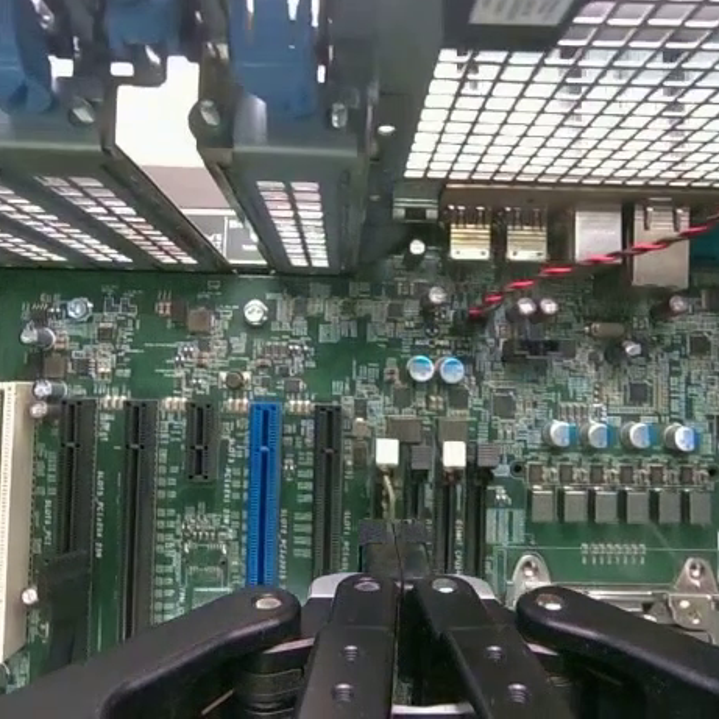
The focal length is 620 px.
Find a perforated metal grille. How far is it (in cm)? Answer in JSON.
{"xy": [292, 203], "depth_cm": 12.8}
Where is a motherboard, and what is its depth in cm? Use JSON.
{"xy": [198, 437], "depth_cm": 19.6}
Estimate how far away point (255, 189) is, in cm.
11.8
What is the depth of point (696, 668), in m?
0.083
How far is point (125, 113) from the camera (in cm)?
10.1
